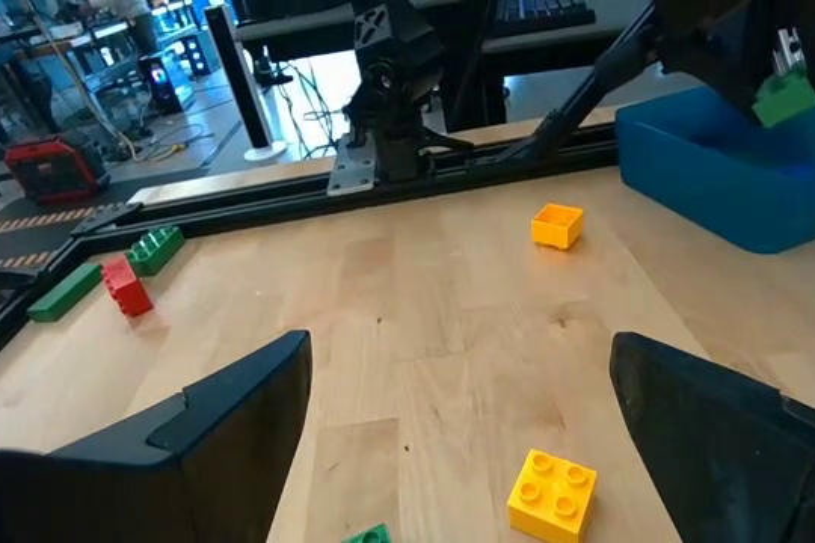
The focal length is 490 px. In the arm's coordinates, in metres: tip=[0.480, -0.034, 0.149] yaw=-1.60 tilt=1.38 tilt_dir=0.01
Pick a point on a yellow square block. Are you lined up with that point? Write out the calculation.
Yellow square block: at (550, 500)
Spot straight below the gripper: below the picture
Error right in the picture ≈ 0.027 m
Error up in the picture ≈ 0.048 m
Picture right, in the arm's axes = (cos(yaw), sin(yaw)) = (cos(-1.60), sin(-1.60)) = (-0.029, -1.000)
Picture up, in the arm's axes = (-sin(yaw), cos(yaw)) = (1.000, -0.029)
Move = error right × picture right + error up × picture up = 0.027 × (-0.029, -1.000) + 0.048 × (1.000, -0.029) = (0.047, -0.028) m
New position = tip + move = (0.480, -0.034) + (0.047, -0.028) = (0.527, -0.062) m
Length of the move = √(0.047² + (-0.028)²) = 0.055 m
Lined up (within 0.02 m)? 0.055 ≥ 0.02, so no
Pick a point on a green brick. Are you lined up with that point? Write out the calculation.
Green brick: at (787, 97)
Spot straight below the gripper: below the picture
Error right in the picture ≈ 0.234 m
Error up in the picture ≈ 0.255 m
Picture right, in the arm's axes = (cos(yaw), sin(yaw)) = (cos(-1.60), sin(-1.60)) = (-0.029, -1.000)
Picture up, in the arm's axes = (-sin(yaw), cos(yaw)) = (1.000, -0.029)
Move = error right × picture right + error up × picture up = 0.234 × (-0.029, -1.000) + 0.255 × (1.000, -0.029) = (0.248, -0.241) m
New position = tip + move = (0.480, -0.034) + (0.248, -0.241) = (0.728, -0.275) m
Length of the move = √(0.248² + (-0.241)²) = 0.346 m
Lined up (within 0.02 m)? 0.346 ≥ 0.02, so no
